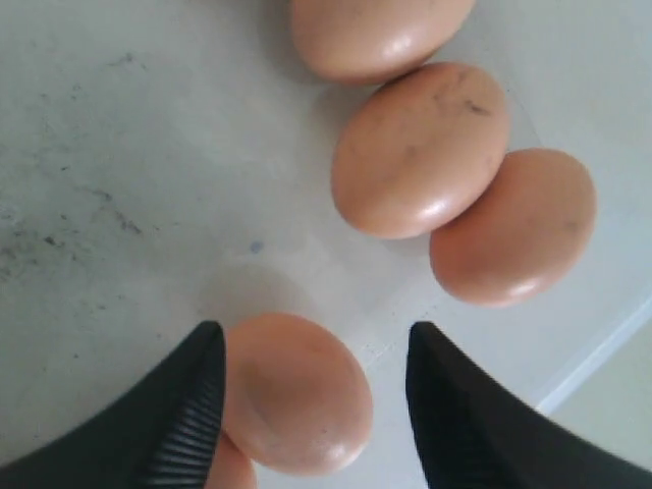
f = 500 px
Query: how far forward must the claw go to be level with the egg at (x=294, y=391)
Result: 0.3 inches
Query: Is the gripper's aim off the egg at (x=294, y=391) by no more than 2 inches? True or false?
Result: true
Query: If I want the jaws centered on the box at (x=121, y=183) vertically in the wrist view, how far up or down do I go?
Result: up 1.2 inches
Query: How deep is the box at (x=121, y=183) relative to the fingertips, in the gripper's pointing direction?
Result: 1.8 inches
